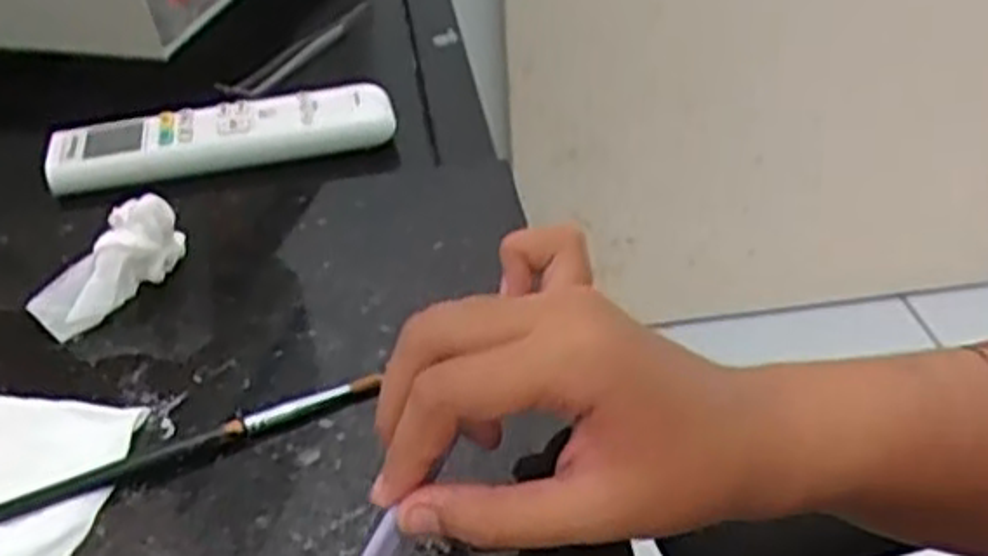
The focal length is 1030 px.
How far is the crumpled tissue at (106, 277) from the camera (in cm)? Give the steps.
Edge pixels: (171, 205), (52, 336)
Real size across the line of sight ≈ 7.2 cm
Apparent size = √((171 - 52)² + (336 - 205)²) = 177 px
Distance = focal length · real size / apparent size = 1030 · 7.2 / 177 = 41.9 cm
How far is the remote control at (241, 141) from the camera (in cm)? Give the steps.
Edge pixels: (44, 165), (393, 110)
Real size across the line of sight ≈ 18.8 cm
Apparent size = √((393 - 44)² + (165 - 110)²) = 353 px
Distance = focal length · real size / apparent size = 1030 · 18.8 / 353 = 54.9 cm
